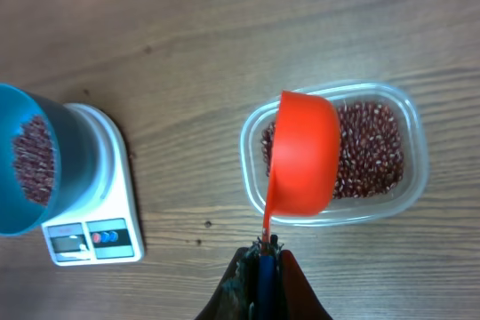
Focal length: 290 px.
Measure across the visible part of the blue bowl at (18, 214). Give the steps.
True size ~ 13.1 cm
Opposite edges: (43, 98), (43, 221)
Size in pixels = 221 - 98 = 123 px
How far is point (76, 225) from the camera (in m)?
0.392
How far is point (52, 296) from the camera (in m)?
0.439
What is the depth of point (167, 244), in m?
0.381
